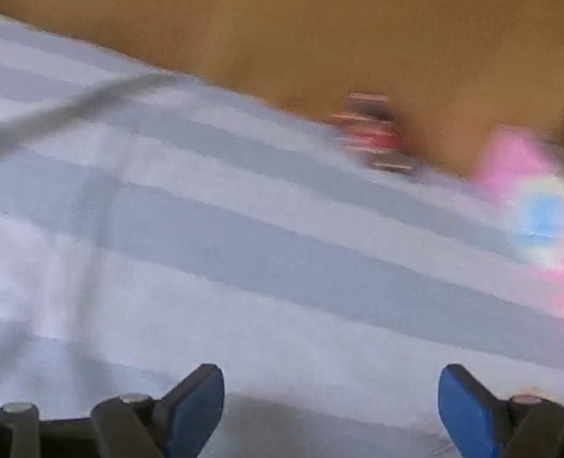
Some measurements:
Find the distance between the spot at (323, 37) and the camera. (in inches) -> 17.7
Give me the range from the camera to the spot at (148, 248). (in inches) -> 8.7
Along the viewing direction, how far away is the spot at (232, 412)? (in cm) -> 16.4
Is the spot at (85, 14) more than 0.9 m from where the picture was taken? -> Nope
